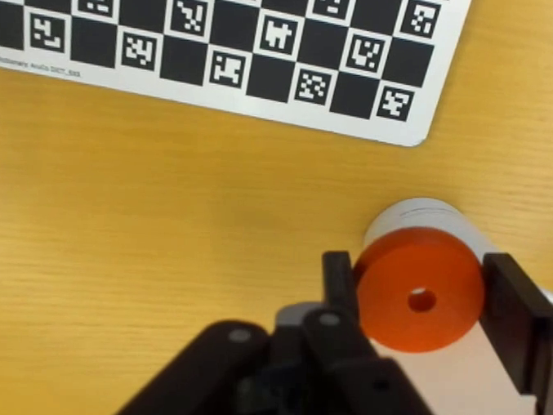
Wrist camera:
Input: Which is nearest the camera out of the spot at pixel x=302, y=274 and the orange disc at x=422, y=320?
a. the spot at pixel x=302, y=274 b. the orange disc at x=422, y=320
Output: b
